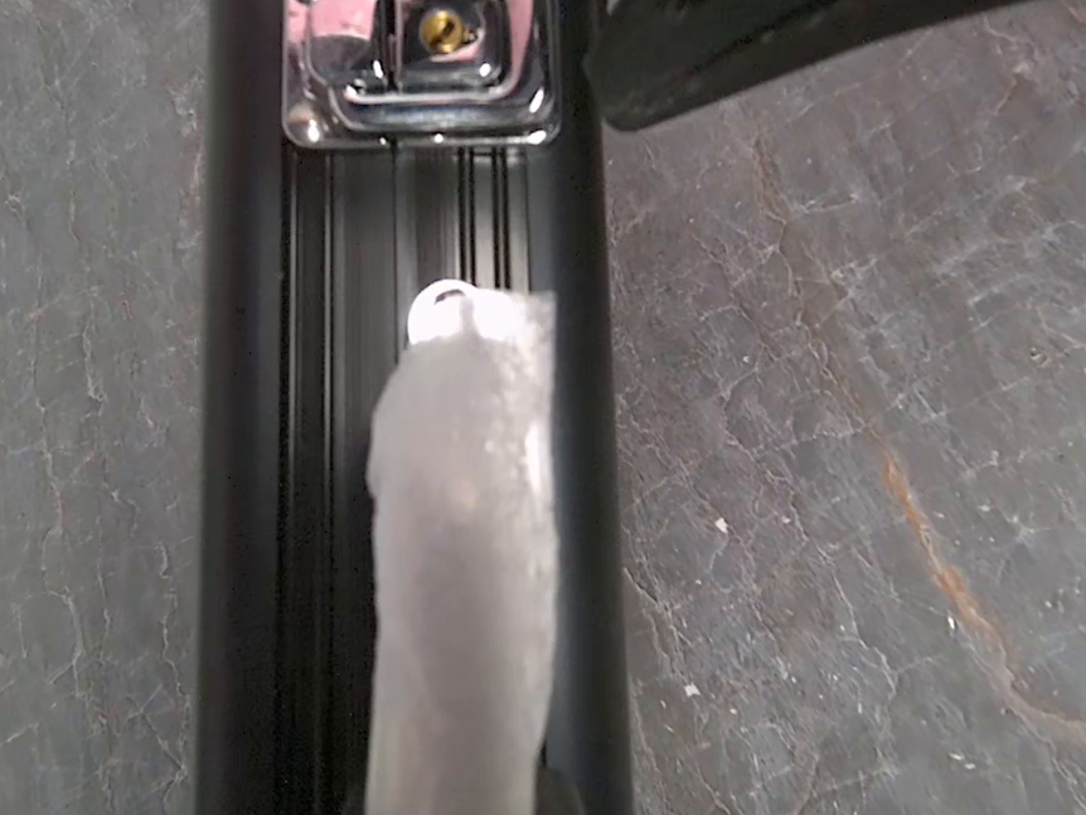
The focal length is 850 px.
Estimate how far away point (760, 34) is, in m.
0.103
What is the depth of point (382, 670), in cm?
7.1
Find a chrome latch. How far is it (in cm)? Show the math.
Position in the image: (420, 38)
Opposite edges: (284, 51), (554, 47)
Apparent span = √((554 - 284)² + (51 - 47)²) = 270 px
Physical span ≈ 4.0 cm
Depth = focal length × physical span / apparent span = 850 × 4.0 / 270 = 12.6 cm
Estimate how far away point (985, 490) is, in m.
0.260
